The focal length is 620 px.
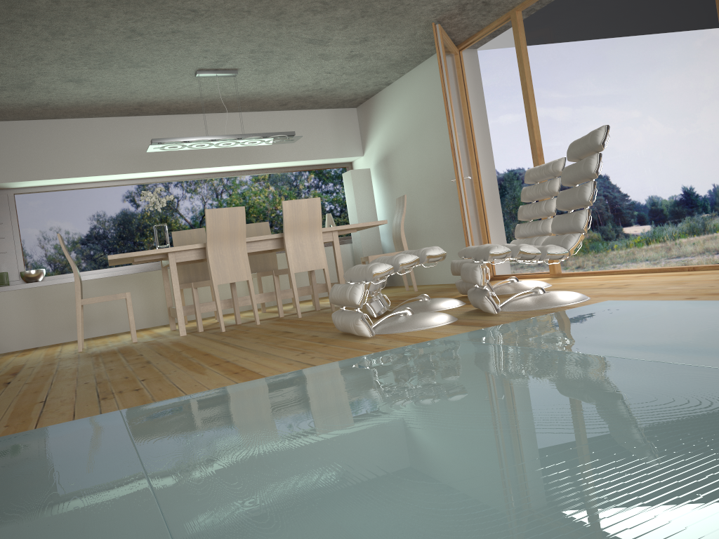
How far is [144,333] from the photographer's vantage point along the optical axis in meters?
6.27

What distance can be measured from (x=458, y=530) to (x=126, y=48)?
516 cm

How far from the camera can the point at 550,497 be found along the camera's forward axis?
1.03m

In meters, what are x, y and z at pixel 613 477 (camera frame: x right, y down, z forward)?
(0.44, 0.39, 1.07)

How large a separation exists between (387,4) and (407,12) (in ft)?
1.00

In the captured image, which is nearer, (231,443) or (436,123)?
(231,443)

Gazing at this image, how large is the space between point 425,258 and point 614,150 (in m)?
2.30

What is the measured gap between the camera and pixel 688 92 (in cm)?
421

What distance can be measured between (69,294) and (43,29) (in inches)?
125

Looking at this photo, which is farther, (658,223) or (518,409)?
(658,223)

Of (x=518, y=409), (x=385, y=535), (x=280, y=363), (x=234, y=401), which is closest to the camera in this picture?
(x=385, y=535)

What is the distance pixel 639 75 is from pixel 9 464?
4.52 m

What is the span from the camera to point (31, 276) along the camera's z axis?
22.1 ft

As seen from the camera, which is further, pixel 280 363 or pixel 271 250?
pixel 271 250

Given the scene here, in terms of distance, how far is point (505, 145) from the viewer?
19935mm

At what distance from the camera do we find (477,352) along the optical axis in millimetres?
2440

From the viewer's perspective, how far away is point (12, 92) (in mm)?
5820

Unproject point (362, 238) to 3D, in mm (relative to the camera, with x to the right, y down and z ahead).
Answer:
(40, -150, 7857)

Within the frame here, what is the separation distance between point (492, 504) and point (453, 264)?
3995 mm

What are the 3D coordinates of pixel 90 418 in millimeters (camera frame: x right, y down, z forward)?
(-984, 615, 2281)

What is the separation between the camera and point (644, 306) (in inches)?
118

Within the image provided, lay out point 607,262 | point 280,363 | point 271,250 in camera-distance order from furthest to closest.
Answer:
point 271,250 → point 607,262 → point 280,363

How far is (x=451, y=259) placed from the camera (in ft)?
22.4
